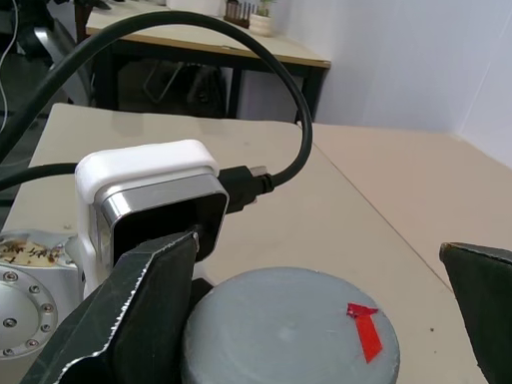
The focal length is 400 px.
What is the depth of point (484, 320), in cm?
8.3
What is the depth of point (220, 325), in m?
0.084
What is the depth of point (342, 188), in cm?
55.6
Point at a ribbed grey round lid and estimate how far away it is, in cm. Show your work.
Position in the image: (272, 342)
Edges: (187, 325), (397, 368)
Apparent span = sqrt((397 - 187)^2 + (368 - 325)^2) = 214 px
Actual span ≈ 4.4 cm
Depth = focal length * actual span / apparent span = 400 * 4.4 / 214 = 8.2 cm
